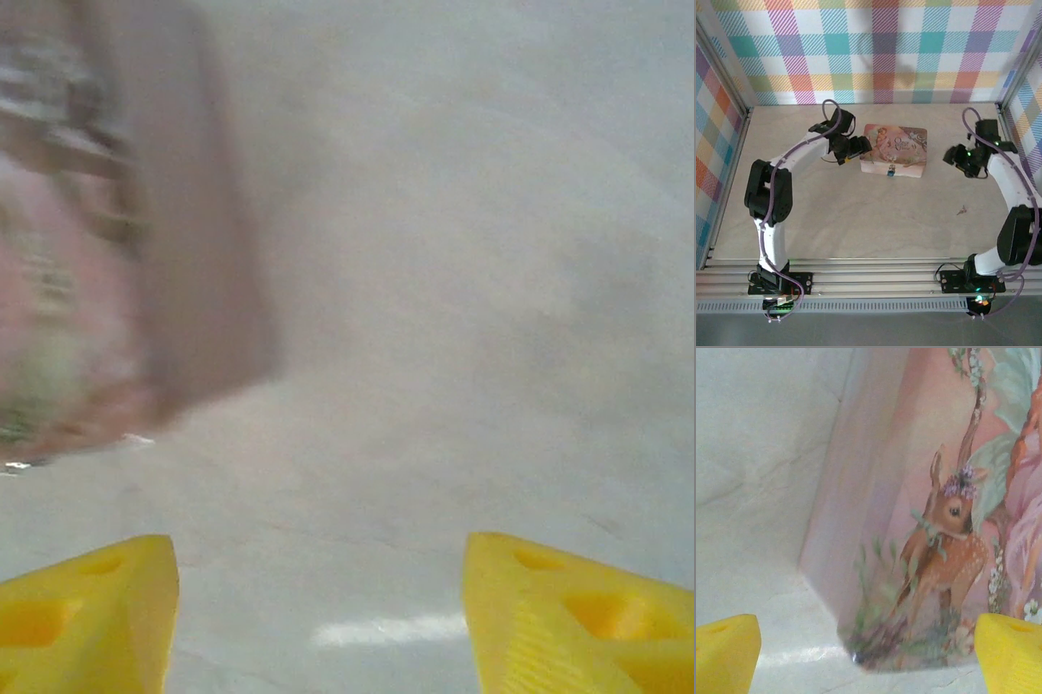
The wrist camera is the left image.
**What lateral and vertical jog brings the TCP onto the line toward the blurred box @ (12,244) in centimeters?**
Left 10.3 centimetres / up 1.9 centimetres.

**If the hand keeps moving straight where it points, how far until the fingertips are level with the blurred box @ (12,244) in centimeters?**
11.9 centimetres.

